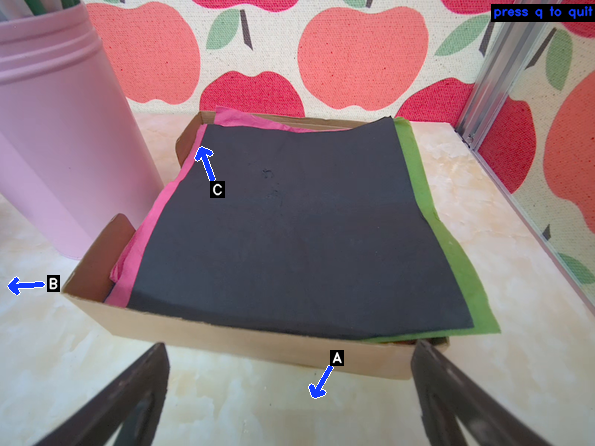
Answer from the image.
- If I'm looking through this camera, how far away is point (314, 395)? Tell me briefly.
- About 15.7 cm from the camera.
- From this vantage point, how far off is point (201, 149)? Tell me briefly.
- Point (201, 149) sits about 23.3 cm away.
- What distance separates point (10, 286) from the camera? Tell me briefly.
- Its depth is about 19.1 cm.
